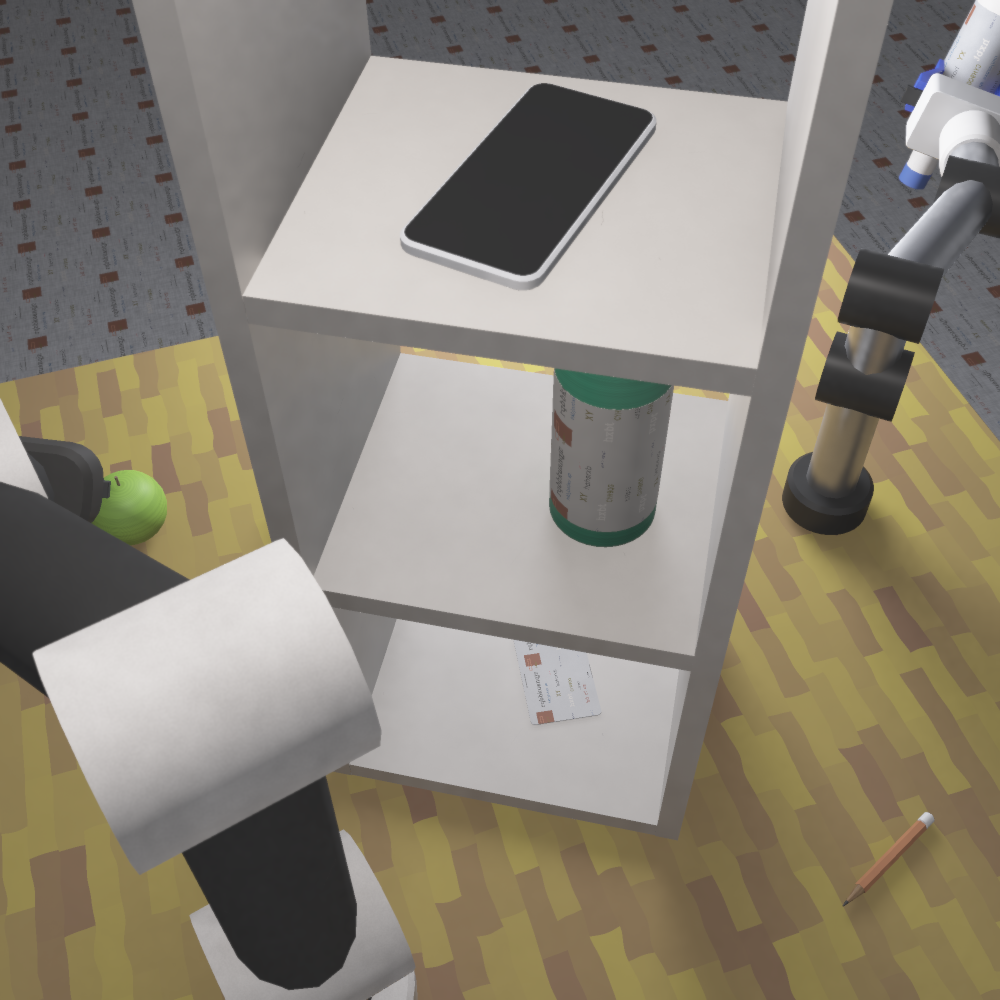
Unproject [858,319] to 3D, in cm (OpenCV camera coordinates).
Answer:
(26.0, -13.1, 86.1)

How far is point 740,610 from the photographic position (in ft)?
3.185

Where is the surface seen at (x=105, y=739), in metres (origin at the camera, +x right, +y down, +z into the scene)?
(-0.133, 0.081, 0.401)

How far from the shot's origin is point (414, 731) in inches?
34.83

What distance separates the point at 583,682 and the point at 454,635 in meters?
0.109

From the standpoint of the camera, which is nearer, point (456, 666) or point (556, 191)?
point (556, 191)

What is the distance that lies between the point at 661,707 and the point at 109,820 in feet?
1.830

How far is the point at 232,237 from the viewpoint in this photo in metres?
0.504

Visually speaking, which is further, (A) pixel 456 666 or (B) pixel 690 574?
(A) pixel 456 666

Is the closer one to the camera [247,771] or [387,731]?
[247,771]

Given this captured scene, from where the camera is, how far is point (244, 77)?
490mm

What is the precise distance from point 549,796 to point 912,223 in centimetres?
198.6

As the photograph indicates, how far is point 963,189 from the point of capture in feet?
3.145

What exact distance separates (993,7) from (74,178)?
6.676 feet

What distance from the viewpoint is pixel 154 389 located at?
113.8 centimetres

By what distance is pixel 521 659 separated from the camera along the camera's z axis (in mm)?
923

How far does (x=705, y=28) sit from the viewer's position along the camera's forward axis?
298.1 cm
